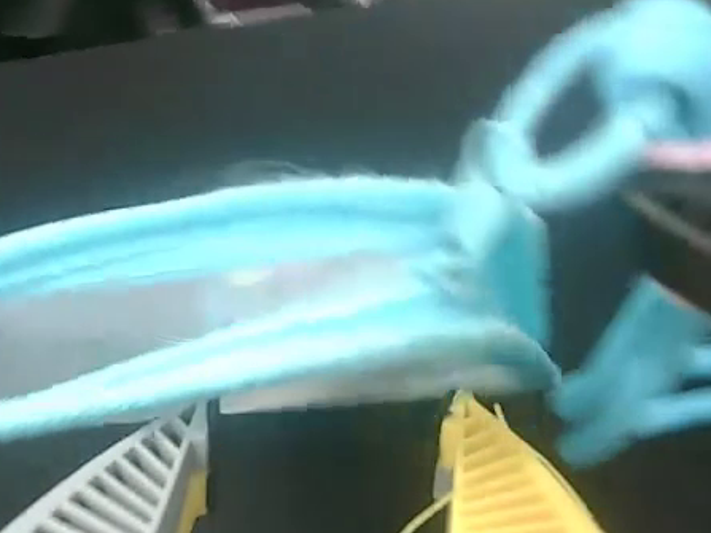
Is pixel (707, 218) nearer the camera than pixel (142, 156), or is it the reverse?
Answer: pixel (707, 218)
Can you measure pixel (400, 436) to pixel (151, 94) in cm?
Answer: about 29.1 centimetres
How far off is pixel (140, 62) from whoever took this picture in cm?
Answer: about 49.8 centimetres
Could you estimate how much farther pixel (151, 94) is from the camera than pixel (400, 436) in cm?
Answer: about 16.1 centimetres
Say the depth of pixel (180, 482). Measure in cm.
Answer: about 11.0 centimetres
